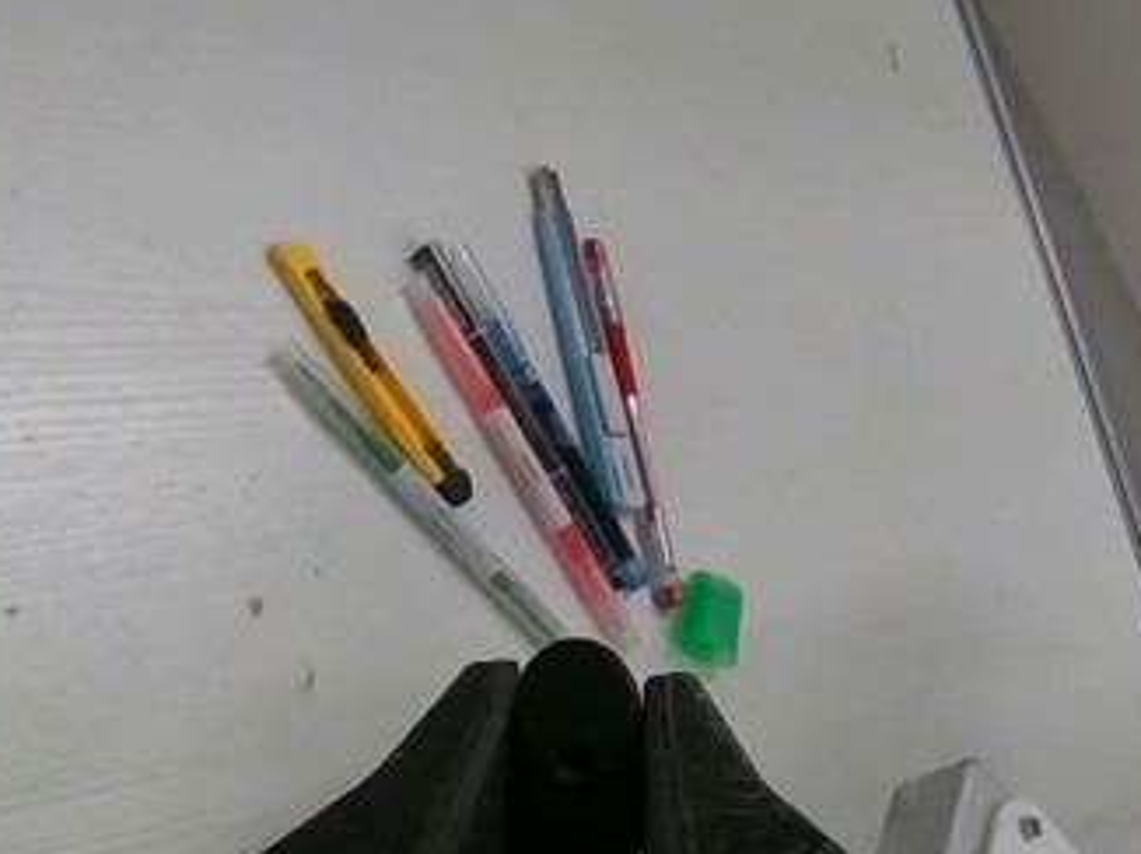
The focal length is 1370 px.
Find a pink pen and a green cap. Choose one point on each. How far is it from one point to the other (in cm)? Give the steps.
Pink pen: pixel (453, 348), depth ≈ 48.0 cm
Green cap: pixel (708, 628), depth ≈ 52.0 cm
Difference in the image plane ≈ 13.6 cm
Depth difference = 52.0 - 48.0 = 4.0 cm
Straight-line distance = √(difference in the image plane² + depth difference²) = √(13.6² + 4.0²) = 14.2 cm
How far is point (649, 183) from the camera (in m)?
0.591
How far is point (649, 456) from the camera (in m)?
0.538
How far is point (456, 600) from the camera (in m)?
0.457
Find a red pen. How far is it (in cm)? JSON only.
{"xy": [600, 260], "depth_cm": 54.5}
